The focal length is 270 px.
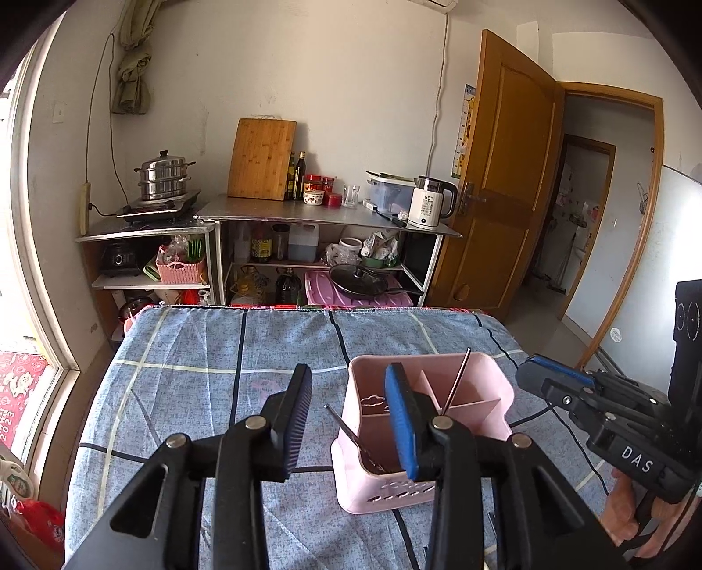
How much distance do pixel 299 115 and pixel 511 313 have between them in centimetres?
232.0

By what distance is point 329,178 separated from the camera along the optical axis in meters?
1.361

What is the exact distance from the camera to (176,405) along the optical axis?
0.907 ft

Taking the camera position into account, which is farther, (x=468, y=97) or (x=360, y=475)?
(x=468, y=97)

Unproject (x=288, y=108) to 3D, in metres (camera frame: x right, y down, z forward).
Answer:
(-0.307, -1.013, 1.131)

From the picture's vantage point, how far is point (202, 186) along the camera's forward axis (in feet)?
4.018

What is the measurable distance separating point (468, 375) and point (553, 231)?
142.34 inches

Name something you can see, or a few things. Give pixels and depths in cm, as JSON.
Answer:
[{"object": "black frying pan", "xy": [360, 282], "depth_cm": 132.0}, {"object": "cooktop", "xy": [158, 208], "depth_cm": 85.5}, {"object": "steel counter", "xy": [325, 214], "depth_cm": 116.6}, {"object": "wooden cutting board", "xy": [262, 159], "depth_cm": 119.4}, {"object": "brown wooden door", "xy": [505, 193], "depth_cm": 126.8}, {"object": "stacked steel steamer pot", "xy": [163, 174], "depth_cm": 87.5}]

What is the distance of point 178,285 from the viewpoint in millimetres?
1008

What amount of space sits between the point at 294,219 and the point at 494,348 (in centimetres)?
85.0

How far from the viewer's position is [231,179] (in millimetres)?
1206

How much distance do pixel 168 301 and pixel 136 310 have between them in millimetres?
199

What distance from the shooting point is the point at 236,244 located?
1.274m

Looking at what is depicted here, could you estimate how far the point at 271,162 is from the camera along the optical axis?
1207 millimetres

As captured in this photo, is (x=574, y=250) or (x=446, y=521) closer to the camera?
(x=446, y=521)

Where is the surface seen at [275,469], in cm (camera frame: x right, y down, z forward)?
(-2.0, 4.6, 6.3)

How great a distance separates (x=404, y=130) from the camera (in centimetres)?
131.1

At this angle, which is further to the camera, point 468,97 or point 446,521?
point 468,97
